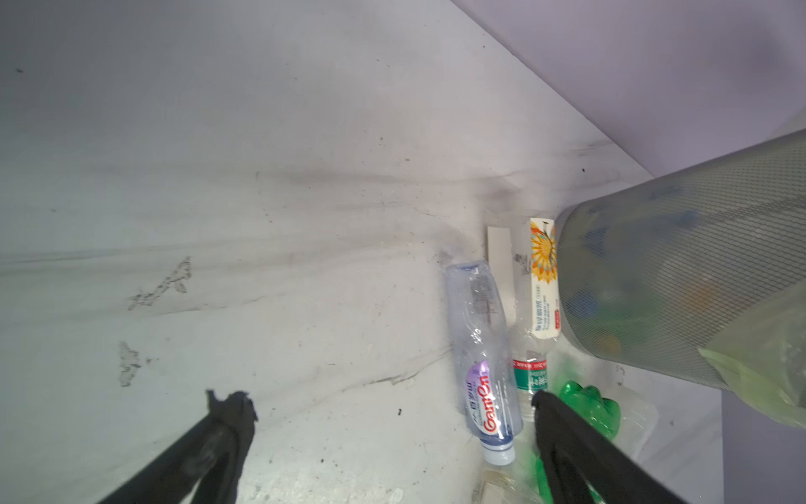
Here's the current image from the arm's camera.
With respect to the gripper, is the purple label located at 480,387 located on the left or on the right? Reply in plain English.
Horizontally, the purple label located at 480,387 is offset from the gripper to the right.
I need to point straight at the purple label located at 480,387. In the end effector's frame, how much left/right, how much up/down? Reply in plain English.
The in-plane displacement from the gripper axis to the purple label located at 480,387 amounts to 8 cm to the right and 14 cm down.
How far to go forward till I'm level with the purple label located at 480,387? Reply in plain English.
The remaining forward travel before the fingers are even with the purple label located at 480,387 is 12 cm.
